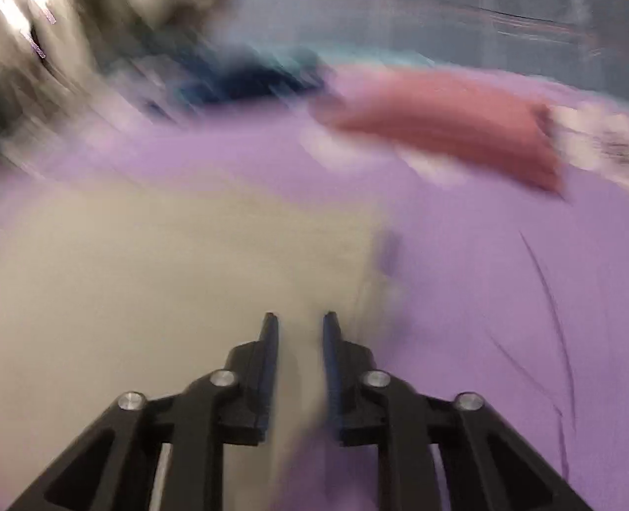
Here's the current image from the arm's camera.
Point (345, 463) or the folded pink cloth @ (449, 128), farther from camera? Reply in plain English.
Between point (345, 463) and the folded pink cloth @ (449, 128), the one lying at greater depth is the folded pink cloth @ (449, 128).
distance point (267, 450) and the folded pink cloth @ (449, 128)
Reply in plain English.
In the real scene, point (267, 450) and the folded pink cloth @ (449, 128) are separated by 0.226m, point to point.
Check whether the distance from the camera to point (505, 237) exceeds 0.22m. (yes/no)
no
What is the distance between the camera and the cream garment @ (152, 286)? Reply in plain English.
The distance from the camera to the cream garment @ (152, 286) is 0.176m.
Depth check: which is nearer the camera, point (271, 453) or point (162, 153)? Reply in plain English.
Between point (271, 453) and point (162, 153), the one closer to the camera is point (271, 453).
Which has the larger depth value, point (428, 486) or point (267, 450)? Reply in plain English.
Seen from the camera, of point (428, 486) and point (267, 450) the further one is point (267, 450).
